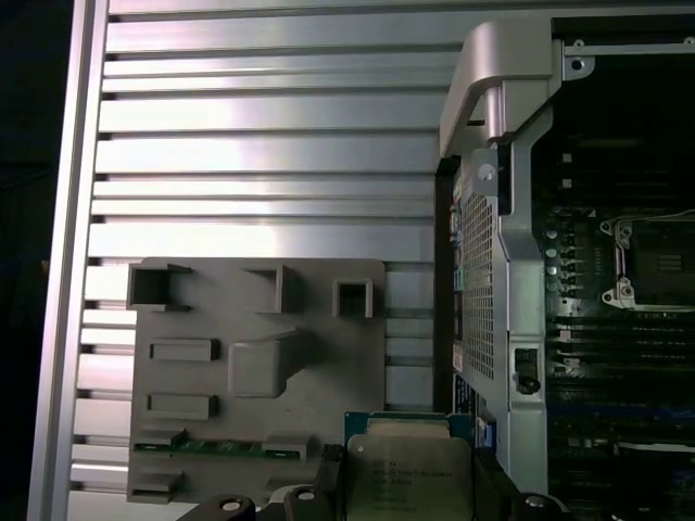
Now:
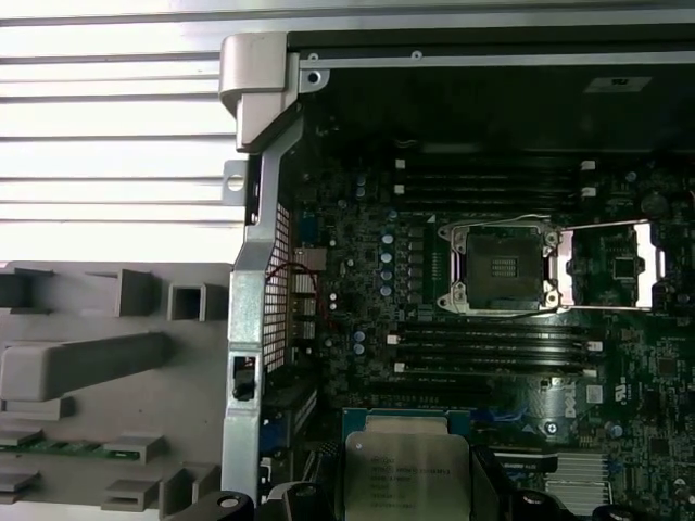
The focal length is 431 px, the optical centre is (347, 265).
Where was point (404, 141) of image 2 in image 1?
[572, 135]
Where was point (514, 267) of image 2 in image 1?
[680, 262]
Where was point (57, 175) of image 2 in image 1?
[189, 170]
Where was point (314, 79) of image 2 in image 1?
[578, 67]
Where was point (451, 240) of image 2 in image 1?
[615, 235]
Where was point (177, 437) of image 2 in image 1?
[328, 437]
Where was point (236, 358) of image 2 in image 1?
[517, 350]
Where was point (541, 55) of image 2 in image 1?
out of view
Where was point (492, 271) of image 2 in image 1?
[658, 266]
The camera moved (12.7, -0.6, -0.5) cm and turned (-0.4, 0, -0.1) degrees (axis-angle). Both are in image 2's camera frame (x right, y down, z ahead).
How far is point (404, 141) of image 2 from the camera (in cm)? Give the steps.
In image 1: (572, 135)
Lens distortion: small
Without the rotation = (572, 135) rotated by (0.4, 0, 0.1) degrees = (573, 132)
Disparity in x = 573 − 404 = 169 px
Pixels from centre = 573 − 347 = 226 px
Depth = (focal length × move right − pixels from centre × move ahead) ÷ disparity = (431 × 12.7 − 226 × (-0.5)) ÷ 169 = (5473.7 − (-113)) ÷ 169 = 5586.7 ÷ 169 = 33.1 cm
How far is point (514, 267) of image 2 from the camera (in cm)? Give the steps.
In image 1: (680, 262)
Lens distortion: small
Without the rotation = (680, 262) rotated by (0.4, 0, 0.1) degrees = (680, 260)
Disparity in x = 680 − 514 = 166 px
Pixels from centre = 680 − 347 = 333 px
Depth = (focal length × move right − pixels from centre × move ahead) ÷ disparity = (431 × 12.7 − 333 × (-0.5)) ÷ 166 = (5473.7 − (-166.5)) ÷ 166 = 5640.2 ÷ 166 = 34.0 cm
